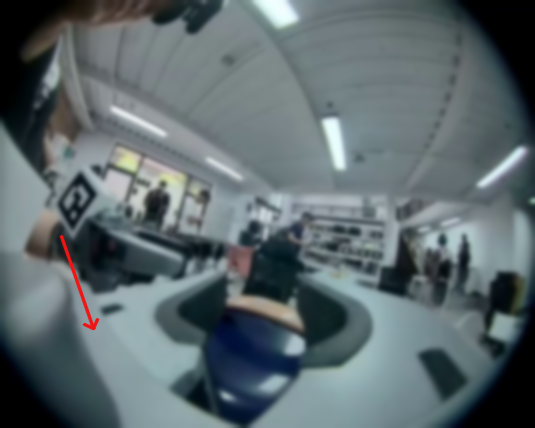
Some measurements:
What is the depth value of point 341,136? 1.28 m
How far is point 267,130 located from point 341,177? 2.12 m
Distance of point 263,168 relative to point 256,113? 1.69 m
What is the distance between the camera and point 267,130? 1.93 m
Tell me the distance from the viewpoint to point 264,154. 2.62 m
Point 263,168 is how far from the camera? 3.26 m
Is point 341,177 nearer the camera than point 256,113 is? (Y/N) N
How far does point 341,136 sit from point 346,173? 1.60 m
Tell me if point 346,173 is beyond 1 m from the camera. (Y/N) Y
